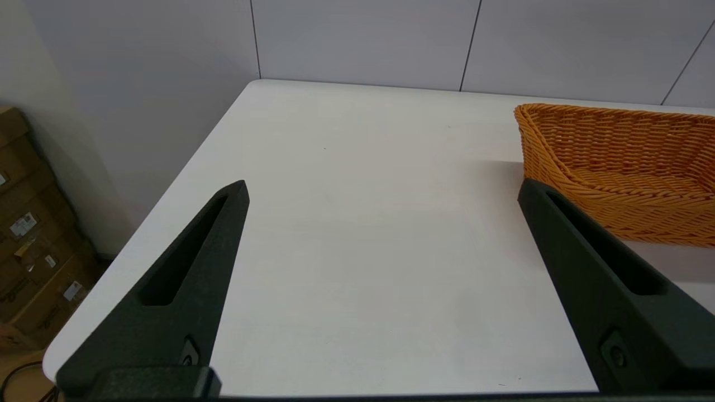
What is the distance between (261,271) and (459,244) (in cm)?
21.1

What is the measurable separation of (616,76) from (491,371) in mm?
717

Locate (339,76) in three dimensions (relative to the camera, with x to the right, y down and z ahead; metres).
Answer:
(-0.046, -0.257, 0.716)

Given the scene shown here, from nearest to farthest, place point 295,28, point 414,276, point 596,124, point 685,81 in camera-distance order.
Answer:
1. point 414,276
2. point 596,124
3. point 295,28
4. point 685,81

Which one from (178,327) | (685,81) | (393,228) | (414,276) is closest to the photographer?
(178,327)

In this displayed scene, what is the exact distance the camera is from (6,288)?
87.0 cm

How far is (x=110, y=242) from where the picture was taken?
1107mm

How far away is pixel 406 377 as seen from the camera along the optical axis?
0.909 feet

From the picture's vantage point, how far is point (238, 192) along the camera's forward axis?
0.358 feet

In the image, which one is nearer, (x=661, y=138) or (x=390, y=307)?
(x=390, y=307)

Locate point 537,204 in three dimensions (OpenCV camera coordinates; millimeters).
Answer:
(54, -1, 112)

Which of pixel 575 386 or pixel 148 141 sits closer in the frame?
pixel 575 386

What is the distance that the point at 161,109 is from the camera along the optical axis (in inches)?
29.96

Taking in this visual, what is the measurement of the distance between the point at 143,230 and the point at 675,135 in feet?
2.23

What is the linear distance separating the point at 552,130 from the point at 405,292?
13.01 inches

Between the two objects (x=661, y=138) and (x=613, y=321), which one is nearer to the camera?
(x=613, y=321)

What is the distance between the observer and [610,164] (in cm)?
51.6

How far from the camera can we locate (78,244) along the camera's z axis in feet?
3.49

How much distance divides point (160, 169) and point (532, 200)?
931 mm

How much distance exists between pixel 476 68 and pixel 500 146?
221 millimetres

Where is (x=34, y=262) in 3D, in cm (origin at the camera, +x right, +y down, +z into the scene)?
(-85.5, 14.8, 92.9)

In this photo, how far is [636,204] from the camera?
1.133 ft

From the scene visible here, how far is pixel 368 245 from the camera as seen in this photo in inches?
15.10
